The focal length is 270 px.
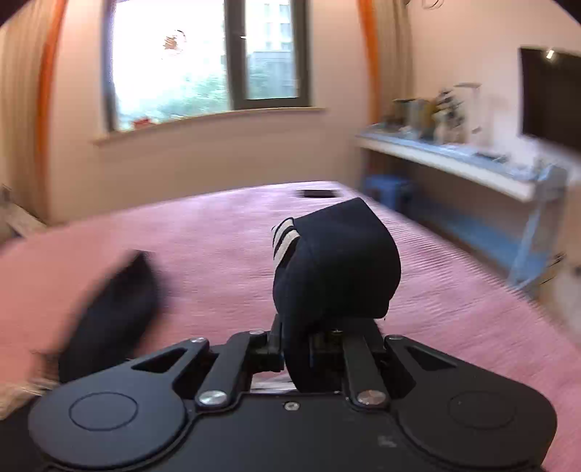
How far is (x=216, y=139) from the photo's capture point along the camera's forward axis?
63.13 inches

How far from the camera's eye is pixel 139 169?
1.483 m

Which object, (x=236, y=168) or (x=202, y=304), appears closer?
(x=202, y=304)

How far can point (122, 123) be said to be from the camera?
4.496 ft

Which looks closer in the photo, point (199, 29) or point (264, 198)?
point (264, 198)

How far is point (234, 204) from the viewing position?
3.149 feet

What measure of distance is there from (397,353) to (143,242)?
2.625 feet

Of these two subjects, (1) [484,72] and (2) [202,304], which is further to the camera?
(1) [484,72]

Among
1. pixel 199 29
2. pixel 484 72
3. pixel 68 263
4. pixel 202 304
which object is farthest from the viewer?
pixel 199 29

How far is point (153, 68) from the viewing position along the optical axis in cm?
129.0

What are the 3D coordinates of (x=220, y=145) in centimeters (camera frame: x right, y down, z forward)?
(-49.1, -68.7, 162.4)

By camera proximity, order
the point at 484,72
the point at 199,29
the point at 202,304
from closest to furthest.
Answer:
1. the point at 202,304
2. the point at 484,72
3. the point at 199,29

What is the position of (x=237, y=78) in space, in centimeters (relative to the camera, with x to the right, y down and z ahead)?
(-39.6, -118.1, 154.3)

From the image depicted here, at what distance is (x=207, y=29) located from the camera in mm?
1294

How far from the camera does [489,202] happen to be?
1281 millimetres

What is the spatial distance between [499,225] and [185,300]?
163.0cm

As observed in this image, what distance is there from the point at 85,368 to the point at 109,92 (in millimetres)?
1770

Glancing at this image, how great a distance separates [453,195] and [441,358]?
1.876 metres

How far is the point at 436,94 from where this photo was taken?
140.0 cm

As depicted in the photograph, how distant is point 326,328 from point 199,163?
1756mm

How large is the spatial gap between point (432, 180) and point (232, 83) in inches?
61.63

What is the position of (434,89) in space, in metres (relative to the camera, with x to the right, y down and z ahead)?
(0.945, -1.089, 1.397)

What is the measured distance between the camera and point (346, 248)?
90 millimetres
